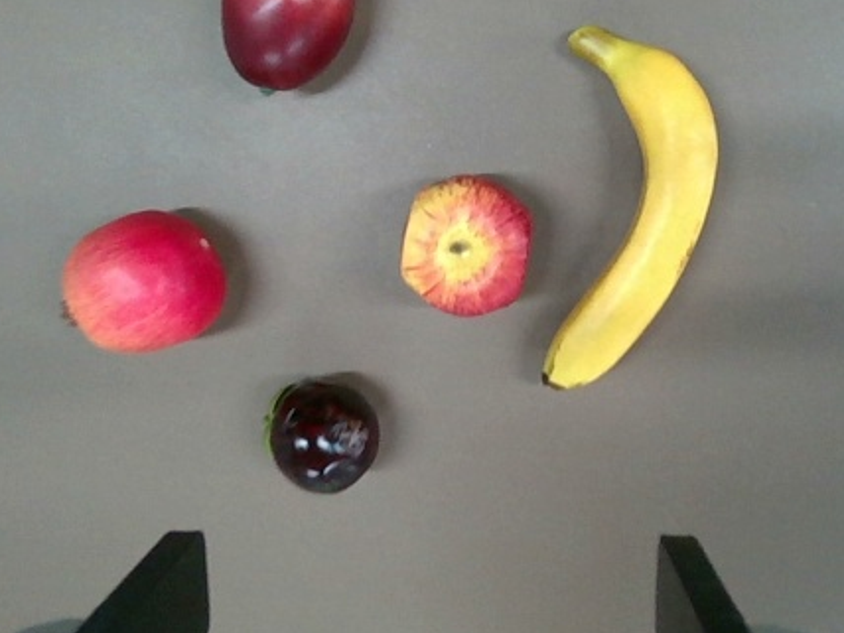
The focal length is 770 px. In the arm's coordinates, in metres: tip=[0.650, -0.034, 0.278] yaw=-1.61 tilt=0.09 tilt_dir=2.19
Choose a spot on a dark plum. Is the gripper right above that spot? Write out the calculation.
Dark plum: at (326, 436)
Going straight down, the gripper lands at: (497, 324)
Error right in the picture ≈ -0.089 m
Error up in the picture ≈ -0.050 m
Picture right, in the arm's axes = (cos(yaw), sin(yaw)) = (cos(-1.61), sin(-1.61)) = (-0.039, -0.999)
Picture up, in the arm's axes = (-sin(yaw), cos(yaw)) = (0.999, -0.039)
Move = error right × picture right + error up × picture up = -0.089 × (-0.039, -0.999) + (-0.050) × (0.999, -0.039) = (-0.046, 0.091) m
New position = tip + move = (0.650, -0.034) + (-0.046, 0.091) = (0.604, 0.057) m
Length of the move = √((-0.046)² + 0.091²) = 0.102 m
Lined up (within 0.02 m)? 0.102 ≥ 0.02, so no
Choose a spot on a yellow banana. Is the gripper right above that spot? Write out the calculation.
Yellow banana: at (641, 210)
Going straight down, the gripper lands at: (497, 324)
Error right in the picture ≈ 0.076 m
Error up in the picture ≈ 0.066 m
Picture right, in the arm's axes = (cos(yaw), sin(yaw)) = (cos(-1.61), sin(-1.61)) = (-0.039, -0.999)
Picture up, in the arm's axes = (-sin(yaw), cos(yaw)) = (0.999, -0.039)
Move = error right × picture right + error up × picture up = 0.076 × (-0.039, -0.999) + 0.066 × (0.999, -0.039) = (0.063, -0.078) m
New position = tip + move = (0.650, -0.034) + (0.063, -0.078) = (0.713, -0.112) m
Length of the move = √(0.063² + (-0.078)²) = 0.100 m
Lined up (within 0.02 m)? 0.100 ≥ 0.02, so no
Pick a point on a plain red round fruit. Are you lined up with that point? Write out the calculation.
Plain red round fruit: at (144, 281)
Going straight down, the gripper lands at: (497, 324)
Error right in the picture ≈ -0.171 m
Error up in the picture ≈ 0.037 m
Picture right, in the arm's axes = (cos(yaw), sin(yaw)) = (cos(-1.61), sin(-1.61)) = (-0.039, -0.999)
Picture up, in the arm's axes = (-sin(yaw), cos(yaw)) = (0.999, -0.039)
Move = error right × picture right + error up × picture up = -0.171 × (-0.039, -0.999) + 0.037 × (0.999, -0.039) = (0.044, 0.169) m
New position = tip + move = (0.650, -0.034) + (0.044, 0.169) = (0.694, 0.135) m
Length of the move = √(0.044² + 0.169²) = 0.175 m
Lined up (within 0.02 m)? 0.175 ≥ 0.02, so no
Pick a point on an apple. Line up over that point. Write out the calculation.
Apple: at (468, 249)
Going straight down, the gripper lands at: (497, 324)
Error right in the picture ≈ -0.010 m
Error up in the picture ≈ 0.050 m
Picture right, in the arm's axes = (cos(yaw), sin(yaw)) = (cos(-1.61), sin(-1.61)) = (-0.039, -0.999)
Picture up, in the arm's axes = (-sin(yaw), cos(yaw)) = (0.999, -0.039)
Move = error right × picture right + error up × picture up = -0.010 × (-0.039, -0.999) + 0.050 × (0.999, -0.039) = (0.050, 0.008) m
New position = tip + move = (0.650, -0.034) + (0.050, 0.008) = (0.700, -0.026) m
Length of the move = √(0.050² + 0.008²) = 0.051 m
Lined up already (within 0.02 m)? 0.051 ≥ 0.02, so no
